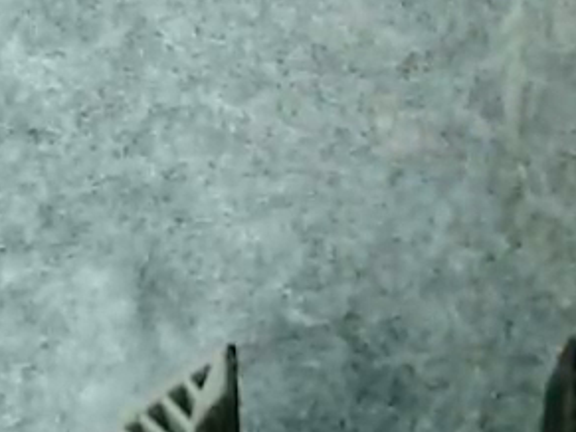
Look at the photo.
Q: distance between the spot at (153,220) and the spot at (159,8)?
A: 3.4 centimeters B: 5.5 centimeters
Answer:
A
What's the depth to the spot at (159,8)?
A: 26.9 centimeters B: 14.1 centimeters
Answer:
B
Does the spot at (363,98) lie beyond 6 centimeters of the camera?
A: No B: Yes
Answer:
B
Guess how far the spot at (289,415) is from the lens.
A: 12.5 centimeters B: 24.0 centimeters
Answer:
A
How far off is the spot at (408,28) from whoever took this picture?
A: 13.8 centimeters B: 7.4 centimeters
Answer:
A
